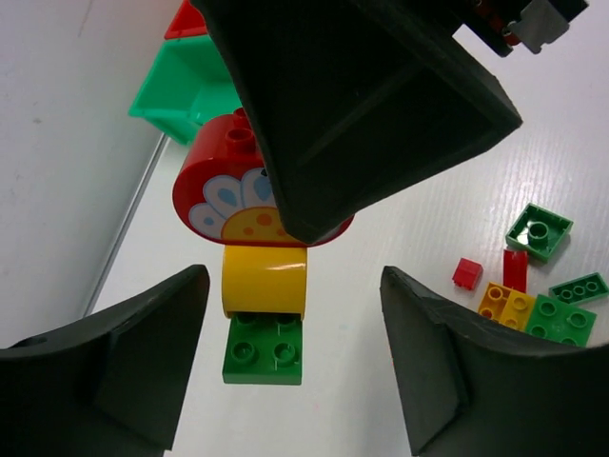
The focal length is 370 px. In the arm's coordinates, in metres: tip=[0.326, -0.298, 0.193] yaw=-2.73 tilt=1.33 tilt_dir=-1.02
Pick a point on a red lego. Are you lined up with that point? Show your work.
Red lego: at (468, 273)
Where the gripper would land, going straight down: (292, 274)
Offset right in the picture ≈ 0.050 m
Offset up in the picture ≈ 0.040 m
Picture right, in the arm's axes = (cos(yaw), sin(yaw)) = (cos(-2.73), sin(-2.73)) = (-0.916, -0.400)
Picture up, in the arm's axes = (-sin(yaw), cos(yaw)) = (0.400, -0.916)
Move = offset right · picture right + offset up · picture up = 0.050 · (-0.916, -0.400) + 0.040 · (0.400, -0.916) = (-0.030, -0.057) m
Target = tip + move = (0.326, -0.298) + (-0.030, -0.057) = (0.296, -0.355) m
Length of the move = √((-0.030)² + (-0.057)²) = 0.064 m
Lined up (within 0.02 m)? 0.064 ≥ 0.02, so no
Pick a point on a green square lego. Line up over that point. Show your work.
Green square lego: at (263, 354)
Where the gripper would land, going straight down: (292, 274)
Offset right in the picture ≈ -0.015 m
Offset up in the picture ≈ -0.030 m
Picture right, in the arm's axes = (cos(yaw), sin(yaw)) = (cos(-2.73), sin(-2.73)) = (-0.916, -0.400)
Picture up, in the arm's axes = (-sin(yaw), cos(yaw)) = (0.400, -0.916)
Move = offset right · picture right + offset up · picture up = -0.015 · (-0.916, -0.400) + (-0.030) · (0.400, -0.916) = (0.002, 0.033) m
Target = tip + move = (0.326, -0.298) + (0.002, 0.033) = (0.328, -0.265) m
Length of the move = √(0.002² + 0.033²) = 0.033 m
Already lined up (within 0.02 m)? 0.033 ≥ 0.02, so no
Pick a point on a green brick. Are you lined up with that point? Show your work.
Green brick: at (538, 232)
Where the gripper would land, going straight down: (292, 274)
Offset right in the picture ≈ 0.103 m
Offset up in the picture ≈ 0.065 m
Picture right, in the arm's axes = (cos(yaw), sin(yaw)) = (cos(-2.73), sin(-2.73)) = (-0.916, -0.400)
Picture up, in the arm's axes = (-sin(yaw), cos(yaw)) = (0.400, -0.916)
Move = offset right · picture right + offset up · picture up = 0.103 · (-0.916, -0.400) + 0.065 · (0.400, -0.916) = (-0.068, -0.101) m
Target = tip + move = (0.326, -0.298) + (-0.068, -0.101) = (0.258, -0.399) m
Length of the move = √((-0.068)² + (-0.101)²) = 0.122 m
Lined up (within 0.02 m)? 0.122 ≥ 0.02, so no
